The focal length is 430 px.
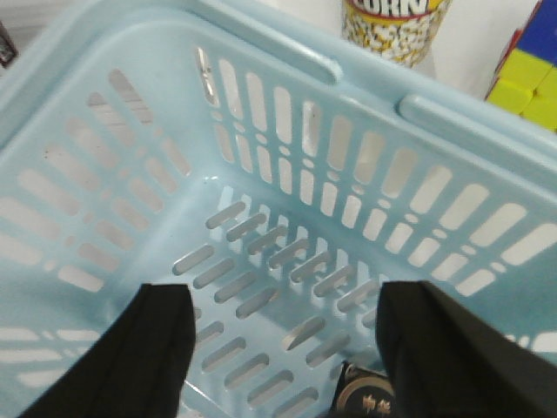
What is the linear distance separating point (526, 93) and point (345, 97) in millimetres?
196

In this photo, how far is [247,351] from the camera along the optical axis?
0.332 metres

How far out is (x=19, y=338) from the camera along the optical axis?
0.233m

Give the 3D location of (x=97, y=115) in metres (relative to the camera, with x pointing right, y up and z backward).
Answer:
(-0.105, 0.049, -0.255)

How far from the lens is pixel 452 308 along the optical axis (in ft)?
0.315

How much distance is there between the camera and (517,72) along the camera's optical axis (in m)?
0.321

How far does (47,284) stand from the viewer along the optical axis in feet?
0.912

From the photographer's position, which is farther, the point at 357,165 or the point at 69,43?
the point at 357,165

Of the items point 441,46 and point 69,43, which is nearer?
point 69,43

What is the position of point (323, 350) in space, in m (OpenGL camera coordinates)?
(0.036, -0.116, -0.329)

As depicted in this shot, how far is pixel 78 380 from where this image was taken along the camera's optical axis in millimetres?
79

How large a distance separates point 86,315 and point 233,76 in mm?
207

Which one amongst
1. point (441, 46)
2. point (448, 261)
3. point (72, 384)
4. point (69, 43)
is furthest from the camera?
point (441, 46)

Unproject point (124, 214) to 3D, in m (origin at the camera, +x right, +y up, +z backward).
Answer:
(-0.112, -0.012, -0.318)

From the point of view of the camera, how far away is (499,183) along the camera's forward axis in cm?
20.1

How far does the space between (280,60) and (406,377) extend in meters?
0.173

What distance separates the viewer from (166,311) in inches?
3.96

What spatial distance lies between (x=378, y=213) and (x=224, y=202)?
0.144 meters

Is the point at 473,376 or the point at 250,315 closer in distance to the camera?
the point at 473,376

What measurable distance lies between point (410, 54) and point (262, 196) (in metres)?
0.187

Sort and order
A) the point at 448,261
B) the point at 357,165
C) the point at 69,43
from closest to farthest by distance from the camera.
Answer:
the point at 69,43 → the point at 357,165 → the point at 448,261

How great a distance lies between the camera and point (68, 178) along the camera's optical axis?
25.6 cm

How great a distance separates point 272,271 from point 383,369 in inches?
4.37
